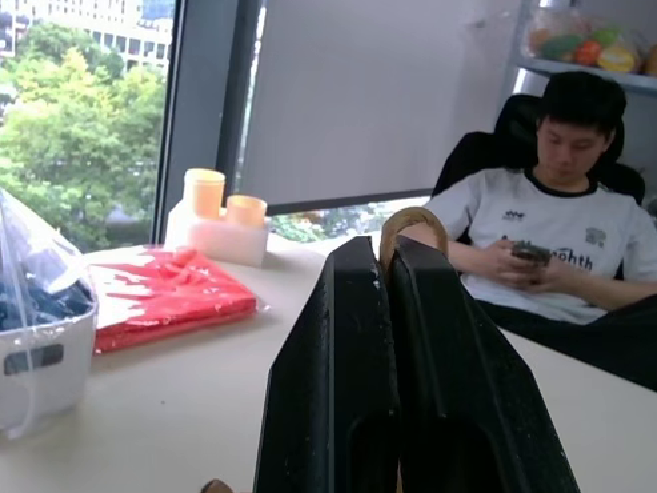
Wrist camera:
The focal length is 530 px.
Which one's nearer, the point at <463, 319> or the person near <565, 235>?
the point at <463, 319>
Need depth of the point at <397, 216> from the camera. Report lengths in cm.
~10.1cm
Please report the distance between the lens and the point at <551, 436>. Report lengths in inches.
~2.4in
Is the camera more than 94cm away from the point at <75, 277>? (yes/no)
no
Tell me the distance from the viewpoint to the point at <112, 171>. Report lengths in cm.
~100.1cm
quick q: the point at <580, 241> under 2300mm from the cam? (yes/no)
yes
